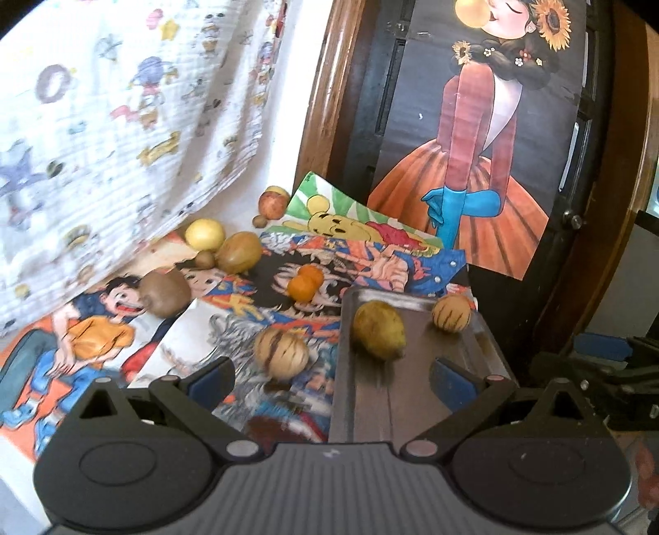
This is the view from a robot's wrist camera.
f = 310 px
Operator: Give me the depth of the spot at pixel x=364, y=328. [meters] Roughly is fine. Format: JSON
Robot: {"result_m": 0.31}
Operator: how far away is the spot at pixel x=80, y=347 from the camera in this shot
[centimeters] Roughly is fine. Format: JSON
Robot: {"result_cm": 21}
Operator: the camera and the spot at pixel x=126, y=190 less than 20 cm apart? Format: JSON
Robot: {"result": false}
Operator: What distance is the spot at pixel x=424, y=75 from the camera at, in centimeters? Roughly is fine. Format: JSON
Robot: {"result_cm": 71}
